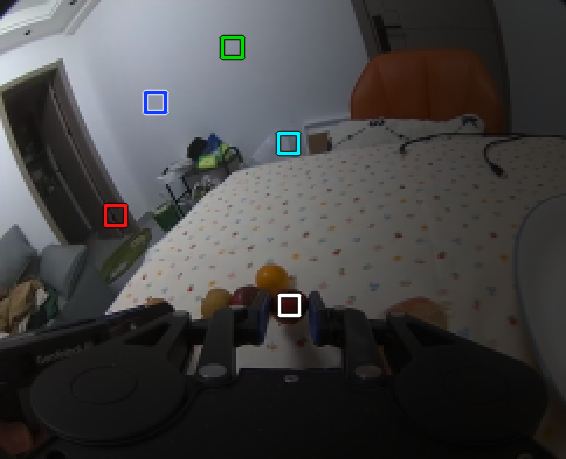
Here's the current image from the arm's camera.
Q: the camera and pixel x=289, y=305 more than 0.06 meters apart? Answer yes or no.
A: yes
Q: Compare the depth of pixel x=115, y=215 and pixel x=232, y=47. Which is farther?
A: Pixel x=115, y=215 is farther.
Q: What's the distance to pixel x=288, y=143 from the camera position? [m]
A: Around 1.5 meters.
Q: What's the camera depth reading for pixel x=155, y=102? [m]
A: Estimated at 1.7 meters.
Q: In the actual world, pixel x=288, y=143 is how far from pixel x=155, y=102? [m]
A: Around 1.2 meters.
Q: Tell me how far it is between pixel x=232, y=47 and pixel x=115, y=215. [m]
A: Around 2.0 meters, point to point.
